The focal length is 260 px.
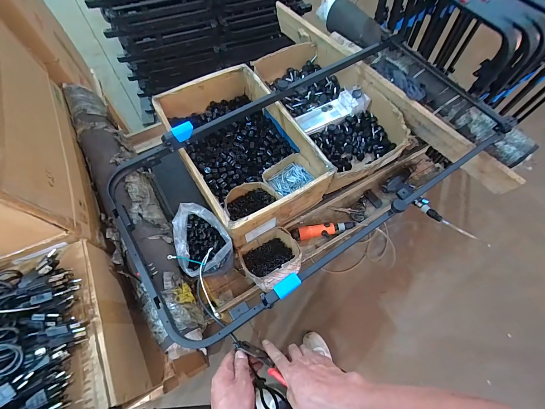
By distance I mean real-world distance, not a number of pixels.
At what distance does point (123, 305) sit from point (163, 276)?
119mm

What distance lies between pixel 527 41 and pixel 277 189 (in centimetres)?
87.0

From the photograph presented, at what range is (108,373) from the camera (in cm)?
46.5

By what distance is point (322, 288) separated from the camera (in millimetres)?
1421

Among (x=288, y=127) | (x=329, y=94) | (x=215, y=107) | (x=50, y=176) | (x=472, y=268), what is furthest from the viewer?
(x=472, y=268)

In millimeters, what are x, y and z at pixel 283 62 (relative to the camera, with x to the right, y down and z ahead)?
(45, -574, 1059)

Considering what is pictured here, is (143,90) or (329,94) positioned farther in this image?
(143,90)

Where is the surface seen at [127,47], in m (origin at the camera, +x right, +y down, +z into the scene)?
(-0.736, -0.796, 1.329)

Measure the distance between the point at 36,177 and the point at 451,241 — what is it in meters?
1.733

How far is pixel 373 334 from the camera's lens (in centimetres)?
132.3

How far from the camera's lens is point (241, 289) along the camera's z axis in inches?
31.74

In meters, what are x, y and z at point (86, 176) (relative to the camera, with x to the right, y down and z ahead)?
(-0.496, -0.076, 0.699)

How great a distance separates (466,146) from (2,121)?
1138mm

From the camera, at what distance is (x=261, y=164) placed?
893 millimetres

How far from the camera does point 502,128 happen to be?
788 mm

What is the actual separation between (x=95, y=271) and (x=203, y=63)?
1.374 metres

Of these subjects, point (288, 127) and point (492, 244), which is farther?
point (492, 244)

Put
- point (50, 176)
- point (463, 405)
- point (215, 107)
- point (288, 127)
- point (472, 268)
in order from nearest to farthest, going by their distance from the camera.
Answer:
point (463, 405) → point (50, 176) → point (288, 127) → point (215, 107) → point (472, 268)

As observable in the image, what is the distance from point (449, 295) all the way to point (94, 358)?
1.519m

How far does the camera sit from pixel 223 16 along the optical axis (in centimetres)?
138.0

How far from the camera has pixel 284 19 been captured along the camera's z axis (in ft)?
3.772

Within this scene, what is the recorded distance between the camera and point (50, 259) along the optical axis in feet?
1.667

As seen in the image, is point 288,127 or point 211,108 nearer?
point 288,127
